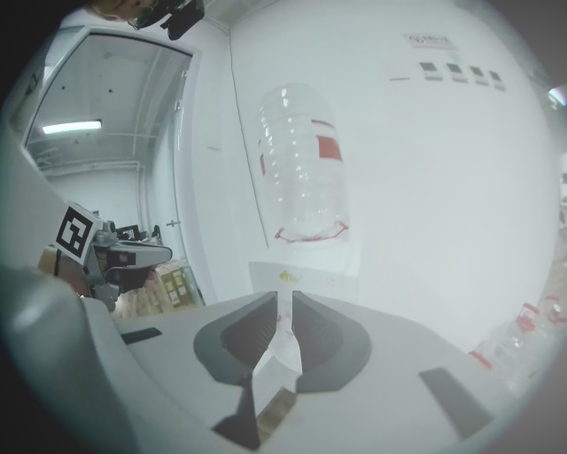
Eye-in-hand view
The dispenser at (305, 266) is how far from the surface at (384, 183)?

39.7 cm

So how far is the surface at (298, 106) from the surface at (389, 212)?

43.3 cm

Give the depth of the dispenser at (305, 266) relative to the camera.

27.9 cm

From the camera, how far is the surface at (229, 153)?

74.2 cm

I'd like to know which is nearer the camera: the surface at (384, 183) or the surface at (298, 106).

The surface at (298, 106)

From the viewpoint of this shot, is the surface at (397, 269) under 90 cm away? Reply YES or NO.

YES

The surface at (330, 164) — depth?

29.4 cm

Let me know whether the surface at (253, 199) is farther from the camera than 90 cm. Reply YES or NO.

NO

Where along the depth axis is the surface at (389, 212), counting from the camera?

39.4 cm

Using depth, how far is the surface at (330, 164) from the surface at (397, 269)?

45.0 cm

